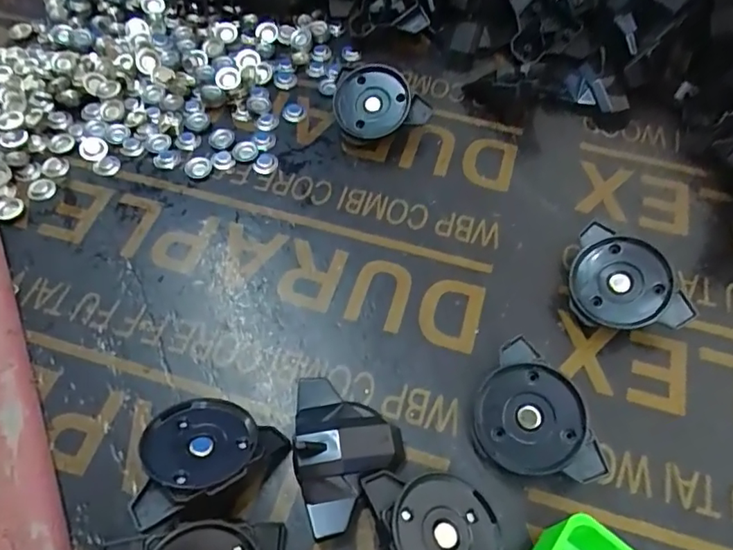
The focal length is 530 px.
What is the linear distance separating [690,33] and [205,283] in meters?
0.313

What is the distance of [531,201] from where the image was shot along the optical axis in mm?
287

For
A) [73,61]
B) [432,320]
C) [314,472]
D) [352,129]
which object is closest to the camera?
[314,472]

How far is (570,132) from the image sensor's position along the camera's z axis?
315 millimetres

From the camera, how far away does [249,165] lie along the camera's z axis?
0.977 ft

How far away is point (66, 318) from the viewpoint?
251 millimetres

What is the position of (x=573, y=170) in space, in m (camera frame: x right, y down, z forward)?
(0.116, -0.058, 0.299)

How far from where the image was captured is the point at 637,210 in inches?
11.27

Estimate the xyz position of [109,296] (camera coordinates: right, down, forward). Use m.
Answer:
(-0.124, 0.010, 0.257)

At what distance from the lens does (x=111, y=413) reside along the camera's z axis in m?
0.230

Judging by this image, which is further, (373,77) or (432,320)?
(373,77)

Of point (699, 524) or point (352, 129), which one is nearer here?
point (699, 524)

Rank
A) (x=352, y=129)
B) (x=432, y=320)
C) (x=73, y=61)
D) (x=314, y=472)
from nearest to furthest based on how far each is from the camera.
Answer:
(x=314, y=472) → (x=432, y=320) → (x=352, y=129) → (x=73, y=61)

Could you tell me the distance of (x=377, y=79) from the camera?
11.71 inches

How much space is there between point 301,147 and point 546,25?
172mm

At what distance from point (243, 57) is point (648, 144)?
248mm

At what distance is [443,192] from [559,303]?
85mm

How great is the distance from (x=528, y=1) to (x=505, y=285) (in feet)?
0.635

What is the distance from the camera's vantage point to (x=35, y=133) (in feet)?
0.986

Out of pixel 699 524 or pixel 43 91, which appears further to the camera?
pixel 43 91

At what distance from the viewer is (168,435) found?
0.205 m

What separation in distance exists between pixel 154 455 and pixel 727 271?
0.909ft

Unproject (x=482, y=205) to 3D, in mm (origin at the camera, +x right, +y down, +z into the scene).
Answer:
(62, -37, 285)
